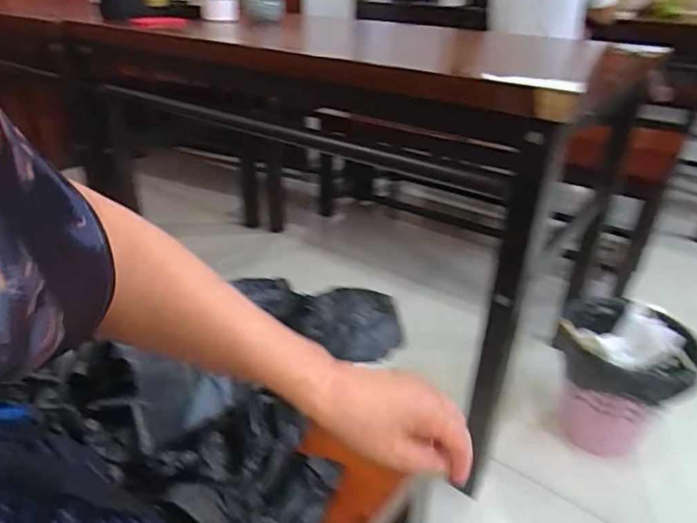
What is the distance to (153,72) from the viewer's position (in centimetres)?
118.1

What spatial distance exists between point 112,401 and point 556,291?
1329 mm

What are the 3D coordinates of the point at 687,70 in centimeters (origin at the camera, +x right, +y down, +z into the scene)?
(140.5, -79.4, 209.5)

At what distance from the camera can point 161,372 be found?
0.53m

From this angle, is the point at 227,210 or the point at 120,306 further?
the point at 227,210

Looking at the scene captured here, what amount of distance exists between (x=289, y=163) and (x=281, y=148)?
0.08 meters

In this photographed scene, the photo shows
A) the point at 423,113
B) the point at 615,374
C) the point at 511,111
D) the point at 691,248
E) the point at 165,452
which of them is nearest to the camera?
the point at 165,452

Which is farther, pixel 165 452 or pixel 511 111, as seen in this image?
pixel 511 111

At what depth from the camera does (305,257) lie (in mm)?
1855

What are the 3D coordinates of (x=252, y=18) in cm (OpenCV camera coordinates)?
(-27.3, -69.0, 145.3)

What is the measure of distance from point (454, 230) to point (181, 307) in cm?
175.6

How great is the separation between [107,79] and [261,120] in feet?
1.79

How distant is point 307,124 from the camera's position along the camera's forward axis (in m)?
0.94

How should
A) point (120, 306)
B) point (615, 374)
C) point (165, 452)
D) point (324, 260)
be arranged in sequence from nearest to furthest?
point (120, 306), point (165, 452), point (615, 374), point (324, 260)

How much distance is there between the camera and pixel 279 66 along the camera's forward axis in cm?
92.0

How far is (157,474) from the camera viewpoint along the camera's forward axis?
0.46 metres

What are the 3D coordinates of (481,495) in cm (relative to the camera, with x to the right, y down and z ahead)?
(26.1, 45.8, 100.7)

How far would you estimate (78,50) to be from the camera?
1.29 meters

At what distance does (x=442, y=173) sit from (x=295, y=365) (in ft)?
1.77

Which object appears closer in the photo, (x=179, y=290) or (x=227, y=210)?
(x=179, y=290)

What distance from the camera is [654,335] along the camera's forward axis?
1013 mm

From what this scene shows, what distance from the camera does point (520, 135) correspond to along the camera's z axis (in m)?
0.68

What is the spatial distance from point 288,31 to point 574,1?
1094 millimetres
